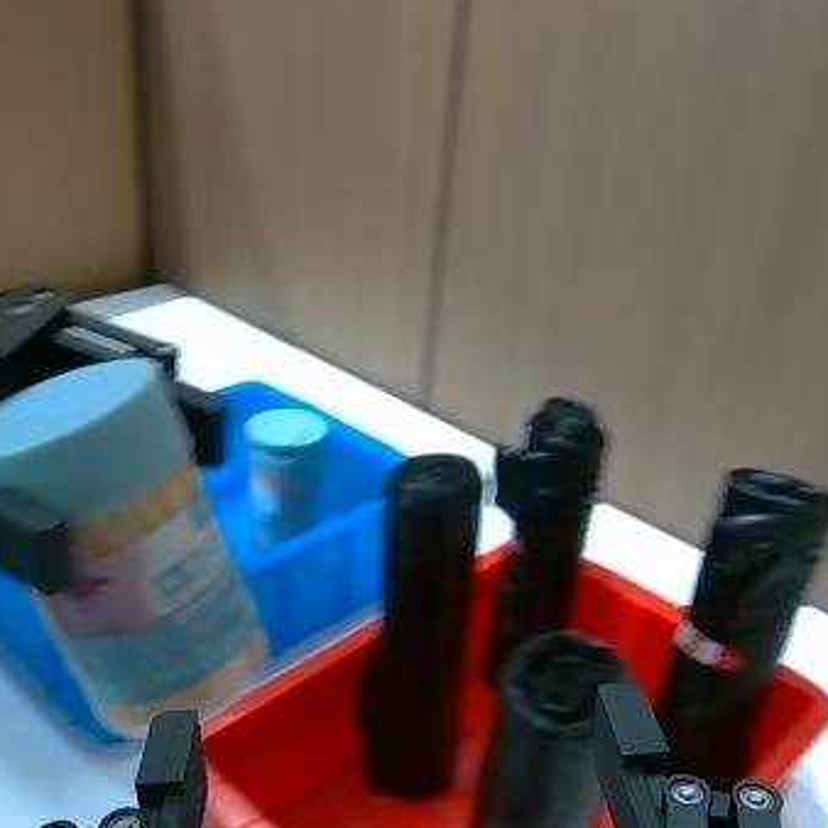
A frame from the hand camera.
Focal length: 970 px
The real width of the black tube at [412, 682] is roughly 4 cm.
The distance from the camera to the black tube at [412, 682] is 41 cm.
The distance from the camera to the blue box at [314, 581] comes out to 52 cm.
